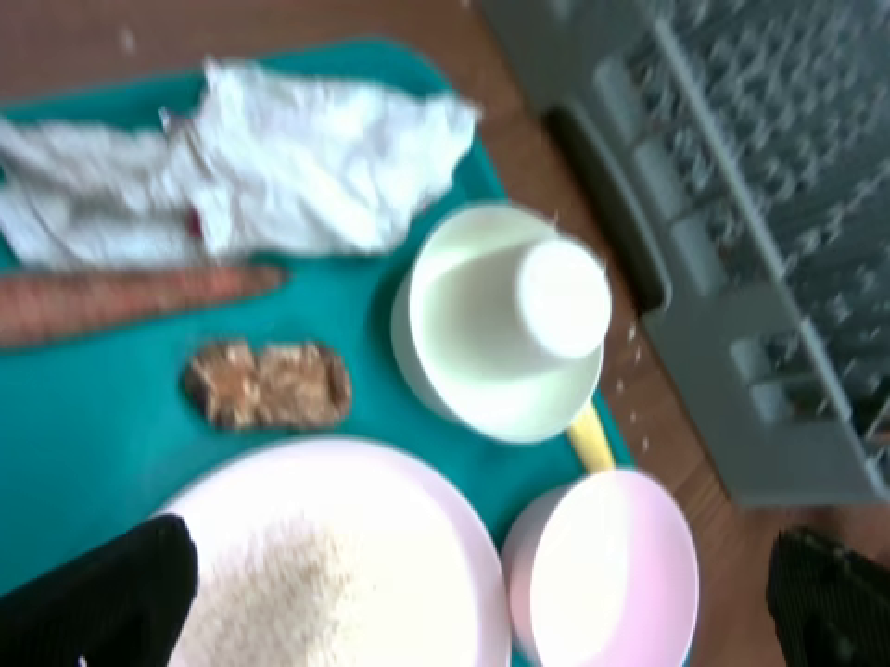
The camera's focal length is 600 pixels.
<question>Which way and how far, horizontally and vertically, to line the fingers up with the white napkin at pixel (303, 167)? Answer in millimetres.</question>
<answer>left by 76 millimeters / up by 24 millimeters</answer>
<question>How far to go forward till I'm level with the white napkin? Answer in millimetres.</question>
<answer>about 189 millimeters</answer>
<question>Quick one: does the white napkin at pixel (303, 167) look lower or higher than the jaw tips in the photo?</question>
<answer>higher</answer>
